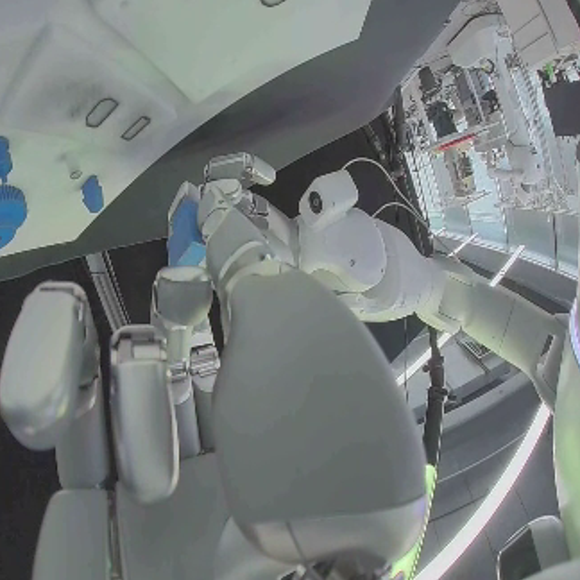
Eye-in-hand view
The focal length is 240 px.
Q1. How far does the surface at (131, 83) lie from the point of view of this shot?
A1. Close to 0.103 meters.

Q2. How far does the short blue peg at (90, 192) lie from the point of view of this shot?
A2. Close to 0.161 meters.

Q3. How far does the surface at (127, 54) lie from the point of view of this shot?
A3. Close to 0.087 meters.

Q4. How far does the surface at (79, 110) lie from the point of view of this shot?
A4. Close to 0.088 meters.

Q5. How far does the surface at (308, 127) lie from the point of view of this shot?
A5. Close to 0.401 meters.

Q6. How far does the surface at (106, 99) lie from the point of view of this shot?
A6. Close to 0.098 meters.

